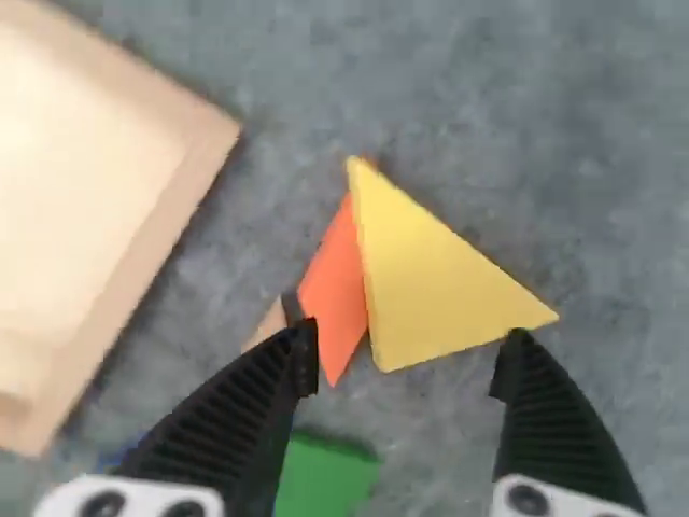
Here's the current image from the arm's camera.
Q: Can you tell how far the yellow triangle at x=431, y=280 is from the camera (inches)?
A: 6.1
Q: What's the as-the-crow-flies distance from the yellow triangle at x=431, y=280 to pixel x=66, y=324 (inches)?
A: 4.4
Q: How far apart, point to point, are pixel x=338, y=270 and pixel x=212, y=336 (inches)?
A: 1.8
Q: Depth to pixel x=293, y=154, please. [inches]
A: 6.0
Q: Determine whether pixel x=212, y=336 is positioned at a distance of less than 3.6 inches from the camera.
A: Nope.
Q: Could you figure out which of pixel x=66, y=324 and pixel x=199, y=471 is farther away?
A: pixel x=66, y=324
